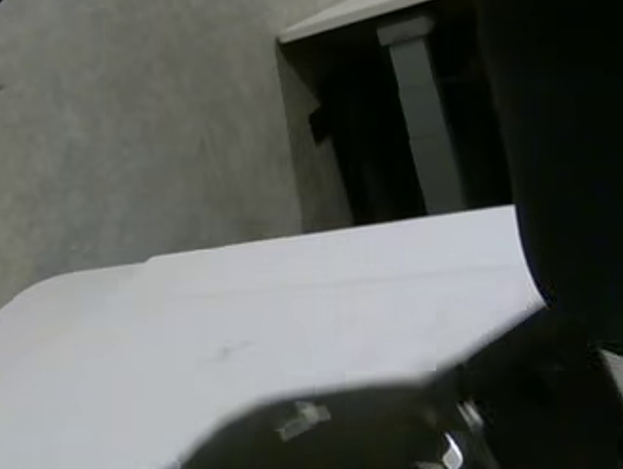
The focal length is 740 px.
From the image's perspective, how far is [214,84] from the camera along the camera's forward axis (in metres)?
1.27

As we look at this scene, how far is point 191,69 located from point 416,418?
1.08 m

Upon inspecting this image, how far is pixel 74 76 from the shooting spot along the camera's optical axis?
3.147 ft

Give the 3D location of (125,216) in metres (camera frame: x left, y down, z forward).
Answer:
(0.261, -0.025, 1.016)

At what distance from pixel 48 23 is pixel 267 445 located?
0.85 meters

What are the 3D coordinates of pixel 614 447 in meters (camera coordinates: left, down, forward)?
(-0.074, 0.053, 0.198)

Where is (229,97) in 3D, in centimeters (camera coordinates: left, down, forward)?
(14.7, -24.3, 130.9)

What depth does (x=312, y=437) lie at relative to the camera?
21.1 centimetres

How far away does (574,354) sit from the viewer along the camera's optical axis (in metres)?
0.21

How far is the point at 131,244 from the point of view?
3.355 feet

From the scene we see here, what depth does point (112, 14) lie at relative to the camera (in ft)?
3.42

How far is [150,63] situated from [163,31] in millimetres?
74

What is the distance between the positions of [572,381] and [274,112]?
1280 mm

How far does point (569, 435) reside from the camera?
20.3 centimetres

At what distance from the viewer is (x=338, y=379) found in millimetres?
486

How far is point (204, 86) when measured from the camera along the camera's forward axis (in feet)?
4.07
